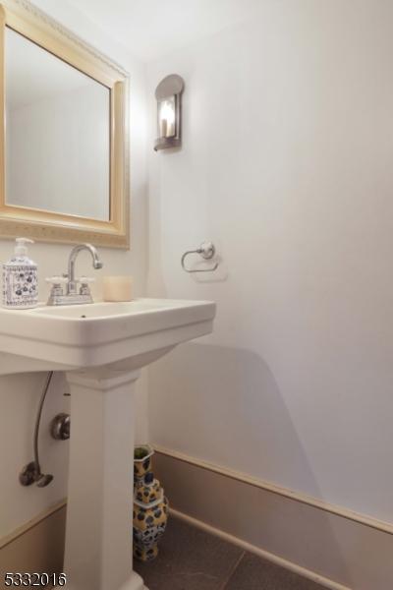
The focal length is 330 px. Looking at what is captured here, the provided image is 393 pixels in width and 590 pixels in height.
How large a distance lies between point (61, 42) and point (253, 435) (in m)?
1.62

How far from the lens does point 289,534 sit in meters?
1.23

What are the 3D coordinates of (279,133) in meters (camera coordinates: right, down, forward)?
(0.31, -0.59, 1.22)

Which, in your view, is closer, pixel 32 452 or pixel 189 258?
pixel 32 452

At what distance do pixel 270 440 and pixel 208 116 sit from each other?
132 cm

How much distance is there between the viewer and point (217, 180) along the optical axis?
4.48ft

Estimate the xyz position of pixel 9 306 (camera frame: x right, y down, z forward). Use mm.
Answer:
(-529, 32, 937)

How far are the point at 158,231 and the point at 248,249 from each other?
1.52ft

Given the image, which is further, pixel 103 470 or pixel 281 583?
pixel 281 583

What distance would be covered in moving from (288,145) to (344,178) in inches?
9.6

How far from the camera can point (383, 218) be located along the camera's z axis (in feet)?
3.44

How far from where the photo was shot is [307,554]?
1196 millimetres

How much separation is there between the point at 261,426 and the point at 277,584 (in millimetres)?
518

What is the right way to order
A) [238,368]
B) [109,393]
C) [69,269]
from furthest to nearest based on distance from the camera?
[238,368], [69,269], [109,393]

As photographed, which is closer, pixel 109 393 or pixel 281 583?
pixel 109 393

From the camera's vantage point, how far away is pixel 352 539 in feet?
3.67

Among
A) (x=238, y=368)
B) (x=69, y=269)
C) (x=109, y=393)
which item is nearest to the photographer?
(x=109, y=393)

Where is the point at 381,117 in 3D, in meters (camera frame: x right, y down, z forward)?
(0.58, -0.56, 1.04)

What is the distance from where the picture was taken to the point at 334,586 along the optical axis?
3.76 ft

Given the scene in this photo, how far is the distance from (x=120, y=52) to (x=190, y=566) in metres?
2.07

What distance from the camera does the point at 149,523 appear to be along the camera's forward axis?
1210 millimetres

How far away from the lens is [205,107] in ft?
4.53

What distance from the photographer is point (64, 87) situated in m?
1.22
